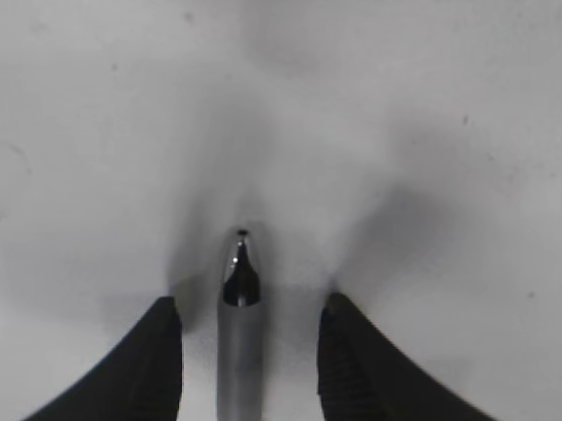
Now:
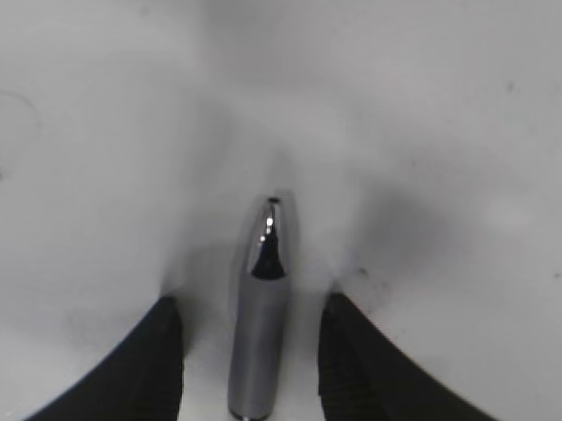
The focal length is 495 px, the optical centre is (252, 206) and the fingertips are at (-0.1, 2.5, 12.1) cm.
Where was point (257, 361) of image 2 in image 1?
[239, 380]
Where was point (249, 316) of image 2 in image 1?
[227, 337]
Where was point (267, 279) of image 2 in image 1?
[239, 306]
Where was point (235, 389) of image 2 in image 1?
[221, 406]
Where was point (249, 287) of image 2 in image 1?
[224, 310]
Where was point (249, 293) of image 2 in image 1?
[224, 316]
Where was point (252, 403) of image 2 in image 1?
[238, 419]
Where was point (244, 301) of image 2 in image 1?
[222, 322]
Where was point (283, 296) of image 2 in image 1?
[259, 318]
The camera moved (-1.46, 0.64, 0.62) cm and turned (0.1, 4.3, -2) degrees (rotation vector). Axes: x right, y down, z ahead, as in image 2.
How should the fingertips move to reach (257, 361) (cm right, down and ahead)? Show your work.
Match in image 1: (239, 380)
Lens distortion: small
Corrected for the turn = (239, 380) rotated by (-0.1, -4.3, 2) degrees = (196, 381)
Disparity in x = 196 - 257 = -61 px
Pixels from centre = 196 - 252 = -56 px
Depth = (focal length * move right - pixels from centre * move ahead) / disparity = (495 * (-1.46) - (-56) * 0.62) / (-61) = (-722.7 - (-34.72)) / (-61) = -687.98 / (-61) = 11.3 cm
Right of the camera = (x - centre x) * depth / focal length = (257 - 252) * 11.3 / 495 = 0.1 cm
Down from the camera = (y - centre y) * depth / focal length = (361 - 206) * 11.3 / 495 = 3.5 cm
Offset = (right, down, depth) - fingertips = (0.1, 3.5, 11.3) - (-0.1, 2.5, 12.1) = (0.2, 1.0, -0.8) cm
If I closed now, would that point be between the fingertips? yes
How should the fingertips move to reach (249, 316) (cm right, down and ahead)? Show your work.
Match in image 1: (227, 337)
Lens distortion: small
Corrected for the turn = (227, 337) rotated by (-0.1, -4.3, 2) degrees = (185, 337)
Disparity in x = 185 - 249 = -64 px
Pixels from centre = 185 - 252 = -67 px
Depth = (focal length * move right - pixels from centre * move ahead) / disparity = (495 * (-1.46) - (-67) * 0.62) / (-64) = (-722.7 - (-41.54)) / (-64) = -681.16 / (-64) = 10.6 cm
Right of the camera = (x - centre x) * depth / focal length = (249 - 252) * 10.6 / 495 = -0.1 cm
Down from the camera = (y - centre y) * depth / focal length = (316 - 206) * 10.6 / 495 = 2.4 cm
Offset = (right, down, depth) - fingertips = (-0.1, 2.4, 10.6) - (-0.1, 2.5, 12.1) = (0.0, -0.1, -1.5) cm
If I closed now, would that point be between the fingertips? yes
